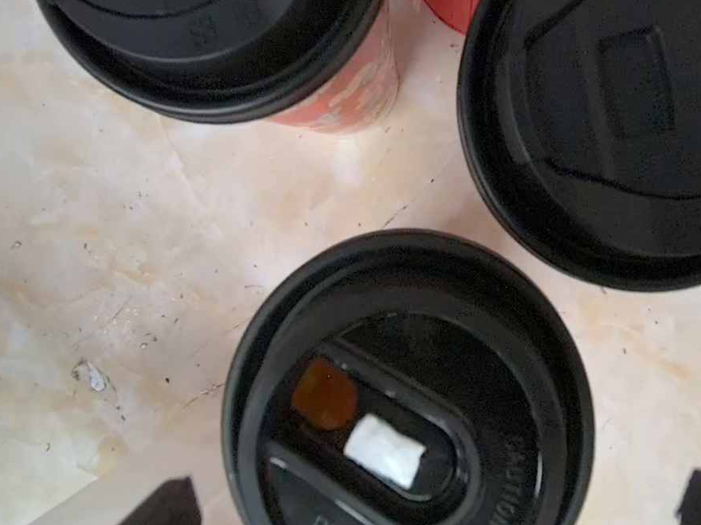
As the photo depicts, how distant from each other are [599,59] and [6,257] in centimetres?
34.3

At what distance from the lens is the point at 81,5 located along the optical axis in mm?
125

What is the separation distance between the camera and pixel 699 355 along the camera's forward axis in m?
0.272

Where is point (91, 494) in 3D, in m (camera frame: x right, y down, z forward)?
(-0.144, 0.122, 0.344)

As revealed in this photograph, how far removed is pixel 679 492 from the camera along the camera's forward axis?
28.1cm

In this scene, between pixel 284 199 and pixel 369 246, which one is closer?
pixel 369 246

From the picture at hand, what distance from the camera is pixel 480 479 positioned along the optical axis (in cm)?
11.7

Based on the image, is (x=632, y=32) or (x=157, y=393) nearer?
(x=632, y=32)

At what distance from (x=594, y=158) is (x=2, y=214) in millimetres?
339

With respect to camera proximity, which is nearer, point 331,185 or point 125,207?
point 331,185

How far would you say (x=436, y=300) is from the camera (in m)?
0.114

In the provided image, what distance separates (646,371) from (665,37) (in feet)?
0.738

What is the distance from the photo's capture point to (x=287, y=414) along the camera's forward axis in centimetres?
12.3

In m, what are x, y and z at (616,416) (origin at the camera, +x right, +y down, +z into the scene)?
(0.147, 0.079, 0.284)

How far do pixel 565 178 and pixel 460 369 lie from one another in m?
0.045

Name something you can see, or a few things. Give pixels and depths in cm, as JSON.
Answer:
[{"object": "patched-lid cup", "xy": [406, 429], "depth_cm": 12.0}]

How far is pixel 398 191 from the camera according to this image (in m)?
0.296

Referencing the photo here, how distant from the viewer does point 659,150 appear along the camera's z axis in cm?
10.4
